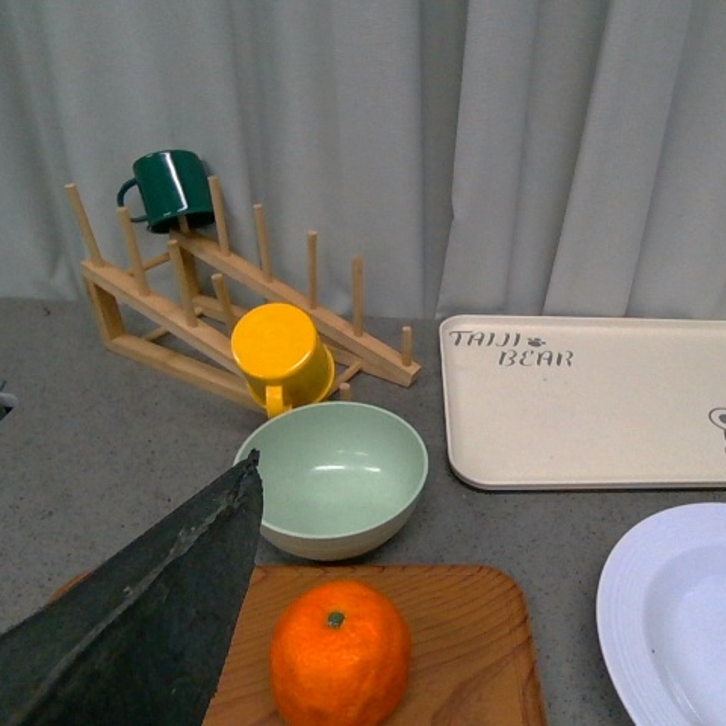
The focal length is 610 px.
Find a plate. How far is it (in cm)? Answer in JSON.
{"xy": [698, 642], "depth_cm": 38.6}
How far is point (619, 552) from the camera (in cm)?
41.0
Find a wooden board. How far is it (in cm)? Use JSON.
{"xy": [472, 666], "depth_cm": 36.0}
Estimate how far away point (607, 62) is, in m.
0.556
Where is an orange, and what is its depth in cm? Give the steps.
Location: (341, 639)
Opposite edges: (271, 652), (410, 652)
Span in the image = 410 - 271 = 139 px
True span ≈ 7.0 cm
Depth = focal length * true span / span in the image = 610 * 7.0 / 139 = 30.7 cm
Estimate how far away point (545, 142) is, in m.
0.624
